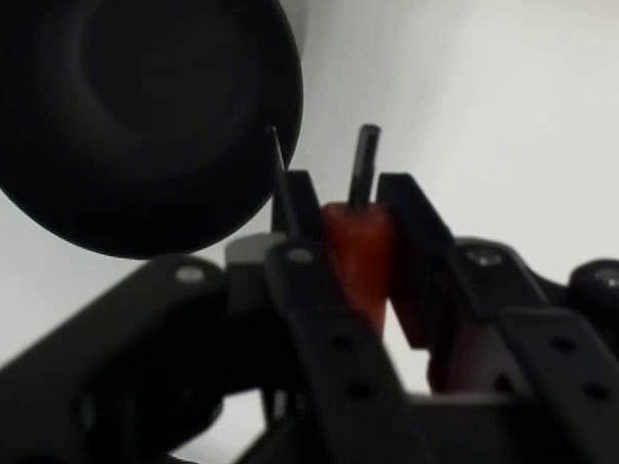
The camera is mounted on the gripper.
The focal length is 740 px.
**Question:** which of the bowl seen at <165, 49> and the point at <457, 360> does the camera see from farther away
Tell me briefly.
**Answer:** The bowl seen at <165, 49>, I'd say.

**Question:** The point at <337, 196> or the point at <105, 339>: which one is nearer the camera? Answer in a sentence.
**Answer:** The point at <105, 339> is closest.

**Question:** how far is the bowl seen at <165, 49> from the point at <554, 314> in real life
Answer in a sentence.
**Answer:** It comes to 12.6 inches.

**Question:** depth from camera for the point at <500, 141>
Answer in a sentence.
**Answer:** I'd say 15.1 inches.

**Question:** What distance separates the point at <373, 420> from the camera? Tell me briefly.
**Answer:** 3.3 inches from the camera.

